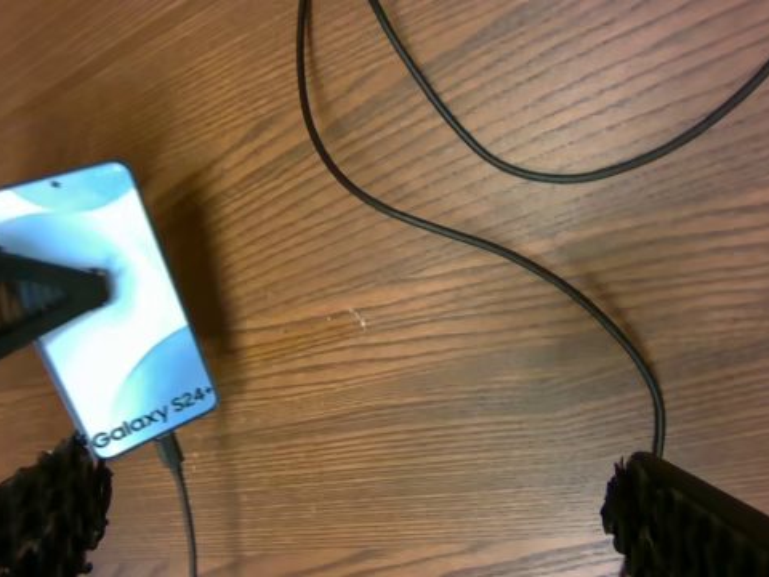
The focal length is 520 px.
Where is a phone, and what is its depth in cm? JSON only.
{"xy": [124, 359], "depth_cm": 28.9}
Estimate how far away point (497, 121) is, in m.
0.276
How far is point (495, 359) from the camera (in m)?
0.291
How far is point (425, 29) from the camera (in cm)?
28.5
